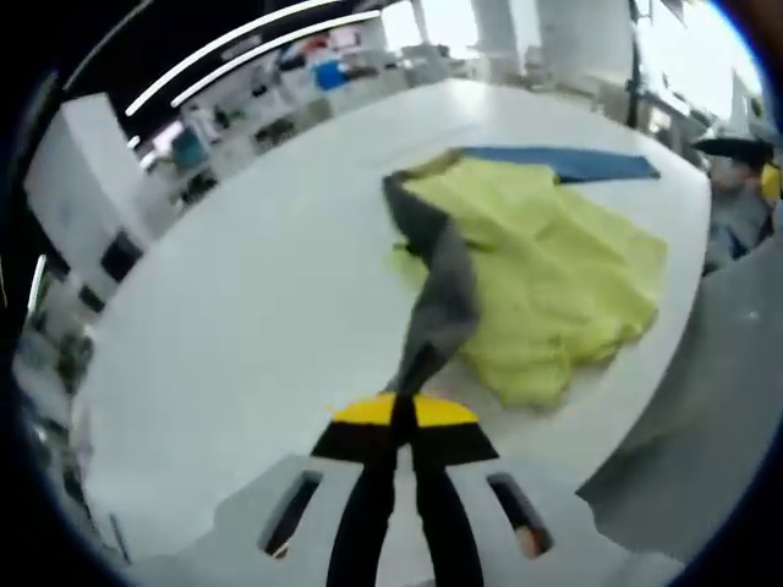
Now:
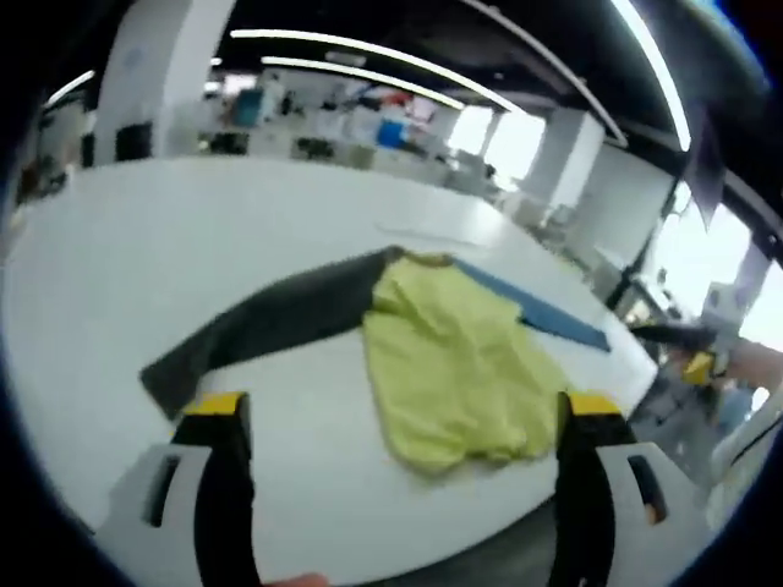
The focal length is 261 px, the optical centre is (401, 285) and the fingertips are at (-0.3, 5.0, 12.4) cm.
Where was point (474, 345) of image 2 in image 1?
[525, 236]
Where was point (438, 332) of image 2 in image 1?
[480, 241]
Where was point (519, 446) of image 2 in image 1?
[620, 332]
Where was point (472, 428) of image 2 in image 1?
[567, 334]
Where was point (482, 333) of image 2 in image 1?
[529, 217]
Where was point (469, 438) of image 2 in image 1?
[567, 346]
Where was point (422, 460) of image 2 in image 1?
[532, 393]
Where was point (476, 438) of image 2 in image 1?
[574, 343]
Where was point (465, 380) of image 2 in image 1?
[535, 282]
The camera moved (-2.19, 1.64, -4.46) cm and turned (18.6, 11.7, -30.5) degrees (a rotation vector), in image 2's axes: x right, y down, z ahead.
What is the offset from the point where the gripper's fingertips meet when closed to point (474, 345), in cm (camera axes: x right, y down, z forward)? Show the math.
Match in image 1: (525, 236)
Lens distortion: small
With the camera's turn undone = (525, 236) rotated by (-18.6, -11.7, 30.5) degrees = (454, 372)
Disparity in y = 372 − 345 = 27 px
Pixels from centre = 372 − 285 = 87 px
Depth = (focal length × move down − pixels from centre × move ahead) / disparity = (261 × 1.64 − 87 × (-4.46)) / 27 = (428.04 − (-388.02)) / 27 = 816.06 / 27 = 30.2 cm
Right of the camera ≈ 8.7 cm
Down from the camera ≈ 7.2 cm
Offset = (right, down, depth) − fingertips = (8.7, 7.2, 30.2) − (-0.3, 5.0, 12.4) = (9.0, 2.2, 17.8) cm
Between the fingers? no
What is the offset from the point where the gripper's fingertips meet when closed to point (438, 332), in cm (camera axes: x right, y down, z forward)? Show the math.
Match in image 1: (480, 241)
Lens distortion: small
With the camera's turn undone = (480, 241) rotated by (-18.6, -11.7, 30.5) degrees = (416, 355)
Disparity in y = 355 − 332 = 23 px
Pixels from centre = 355 − 285 = 70 px
Depth = (focal length × move down − pixels from centre × move ahead) / disparity = (261 × 1.64 − 70 × (-4.46)) / 23 = (428.04 − (-312.2)) / 23 = 740.24 / 23 = 32.2 cm
Right of the camera = (x − centre x) × depth / focal length = (438 − 401) × 32.2 / 261 = 4.6 cm
Down from the camera = (y − centre y) × depth / focal length = (332 − 285) × 32.2 / 261 = 5.8 cm
Offset = (right, down, depth) − fingertips = (4.6, 5.8, 32.2) − (-0.3, 5.0, 12.4) = (4.9, 0.8, 19.8) cm
Between the fingers? no
